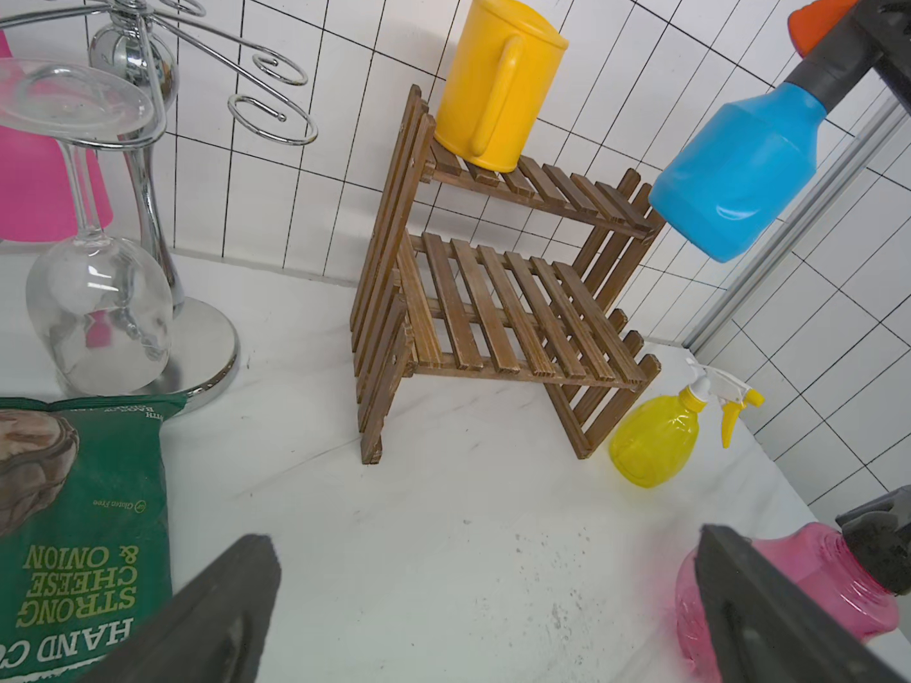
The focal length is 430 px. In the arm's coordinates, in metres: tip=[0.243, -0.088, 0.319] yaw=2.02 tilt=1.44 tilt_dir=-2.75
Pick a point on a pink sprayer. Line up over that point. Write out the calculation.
Pink sprayer: at (894, 549)
Where the gripper would land: below the picture
Error right in the picture ~ 0.365 m
Error up in the picture ~ 0.108 m
Picture right, in the arm's axes = (cos(yaw), sin(yaw)) = (cos(2.02), sin(2.02)) = (-0.434, 0.901)
Picture up, in the arm's axes = (-sin(yaw), cos(yaw)) = (-0.901, -0.434)
Move = error right * picture right + error up * picture up = 0.365 * (-0.434, 0.901) + 0.108 * (-0.901, -0.434) = (-0.256, 0.282) m
Goal = tip + move = (0.243, -0.088) + (-0.256, 0.282) = (-0.013, 0.194) m
Distance to move = sqrt((-0.256)**2 + 0.282**2) = 0.381 m
Lined up to begin with (within 0.02 m)? 0.381 >= 0.02, so no
